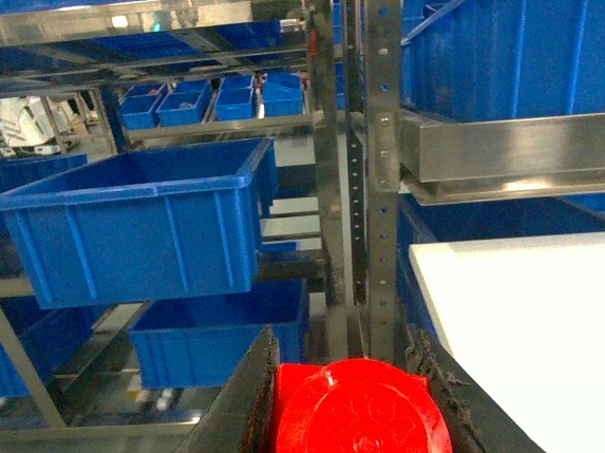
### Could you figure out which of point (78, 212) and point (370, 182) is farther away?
Point (370, 182) is more distant.

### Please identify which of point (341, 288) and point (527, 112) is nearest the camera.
Point (527, 112) is closer.

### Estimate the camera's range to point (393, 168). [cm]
Depth: 68.8 cm.

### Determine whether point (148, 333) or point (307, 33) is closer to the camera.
The nearer one is point (307, 33).

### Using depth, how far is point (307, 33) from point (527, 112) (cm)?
About 30.6 cm, straight-line.

